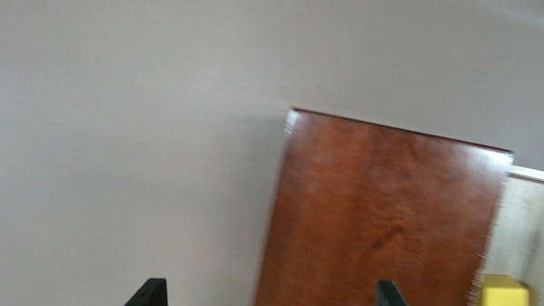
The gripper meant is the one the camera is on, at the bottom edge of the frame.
Question: From the wrist camera view, how far is the yellow block at (x=504, y=300) from the fingertips? [mm]
Answer: 407 millimetres

